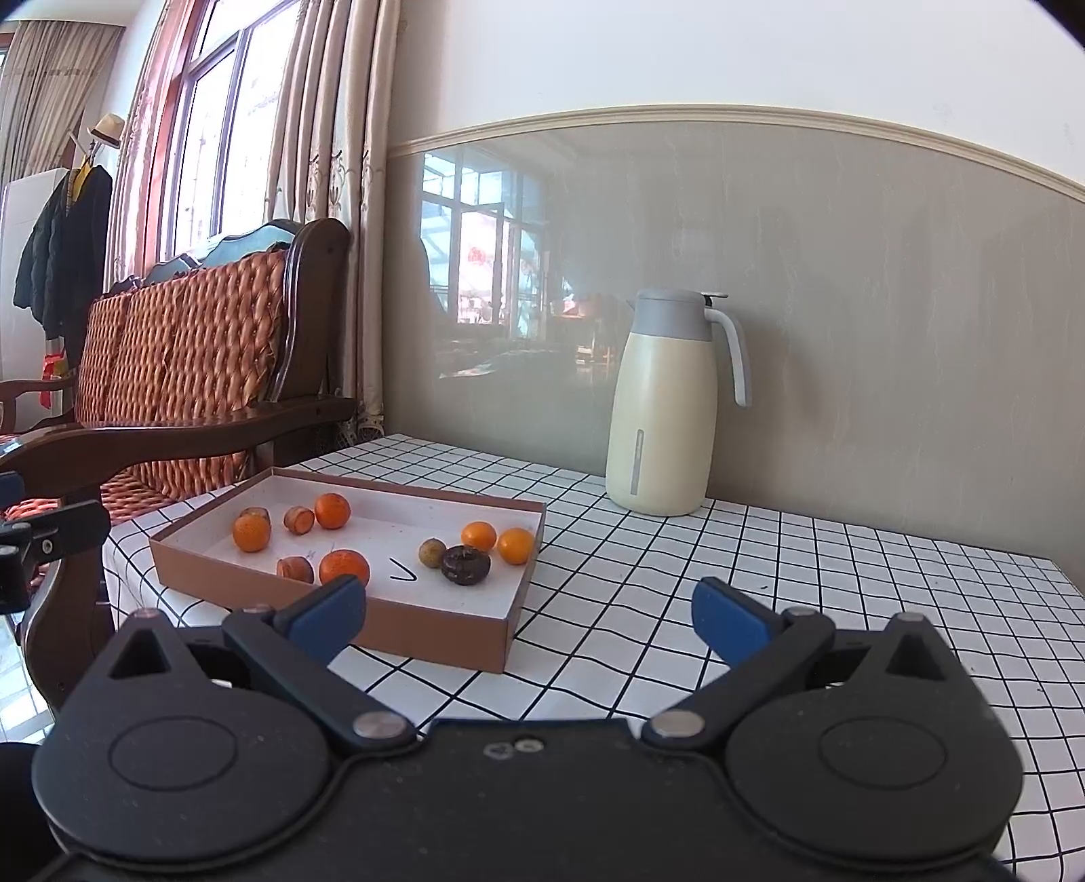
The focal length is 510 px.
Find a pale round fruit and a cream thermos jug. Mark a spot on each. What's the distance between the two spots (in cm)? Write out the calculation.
Pale round fruit: at (431, 550), depth ≈ 46.1 cm
Cream thermos jug: at (668, 404), depth ≈ 58.4 cm
Offset across the image ≈ 29.7 cm
Depth offset = 58.4 − 46.1 = 12.3 cm
Total distance = √(offset across the image² + depth offset²) = √(29.7² + 12.3²) = 32.1 cm
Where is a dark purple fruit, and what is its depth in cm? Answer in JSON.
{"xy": [465, 564], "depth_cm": 43.9}
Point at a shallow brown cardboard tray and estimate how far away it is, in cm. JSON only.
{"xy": [380, 621], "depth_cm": 33.4}
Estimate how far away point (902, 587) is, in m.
0.435
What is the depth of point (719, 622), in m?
0.114
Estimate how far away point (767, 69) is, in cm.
52.9
